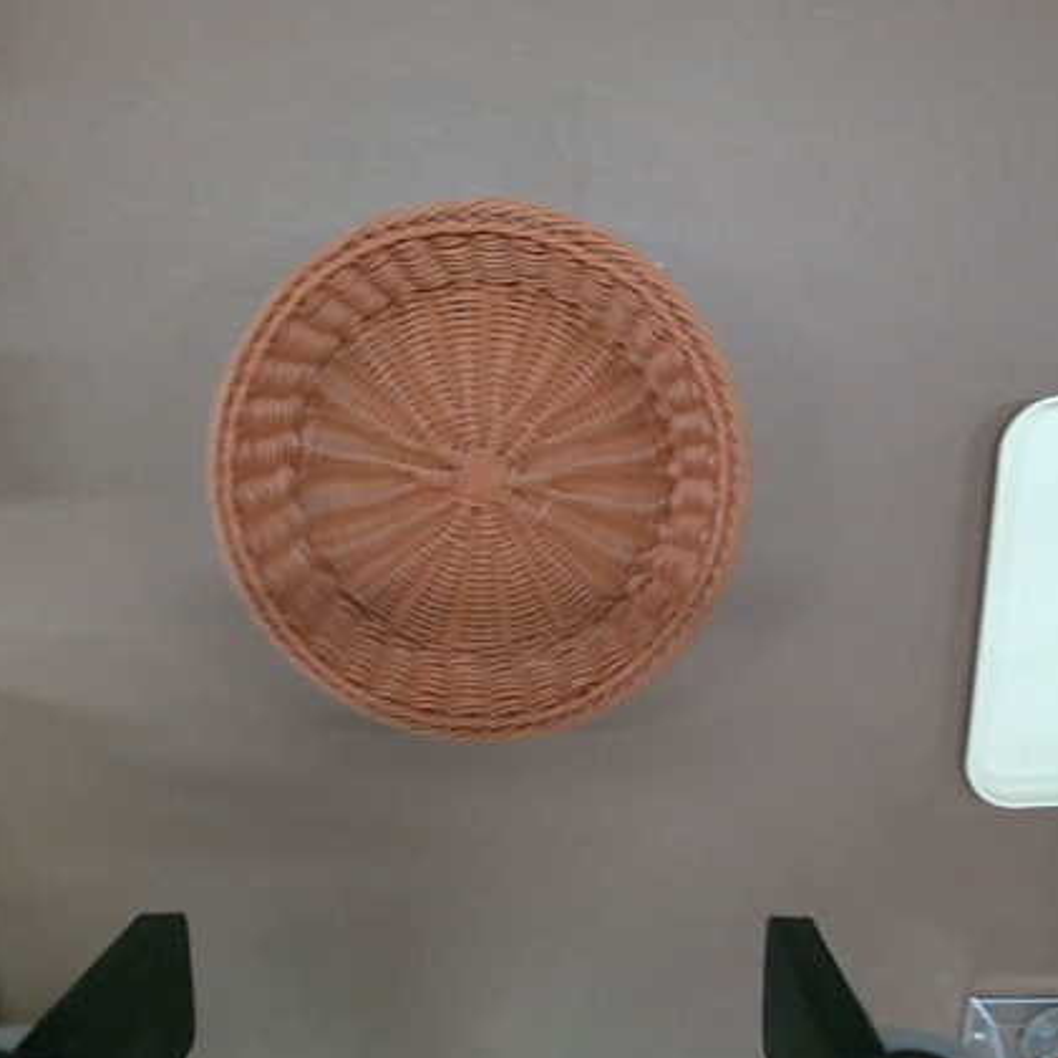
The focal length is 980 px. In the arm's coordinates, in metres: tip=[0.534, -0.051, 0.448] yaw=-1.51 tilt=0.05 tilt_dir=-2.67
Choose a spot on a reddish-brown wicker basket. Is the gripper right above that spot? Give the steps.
Reddish-brown wicker basket: at (482, 452)
Where the gripper would land: (520, 556)
Gap right in the picture ≈ -0.020 m
Gap up in the picture ≈ 0.062 m
Picture right, in the arm's axes = (cos(yaw), sin(yaw)) = (cos(-1.51), sin(-1.51)) = (0.061, -0.998)
Picture up, in the arm's axes = (-sin(yaw), cos(yaw)) = (0.998, 0.061)
Move = gap right * picture right + gap up * picture up = -0.020 * (0.061, -0.998) + 0.062 * (0.998, 0.061) = (0.061, 0.024) m
New position = tip + move = (0.534, -0.051) + (0.061, 0.024) = (0.595, -0.027) m
Length of the move = sqrt(0.061^2 + 0.024^2) = 0.066 m
Lined up (within 0.02 m)? 0.066 >= 0.02, so no
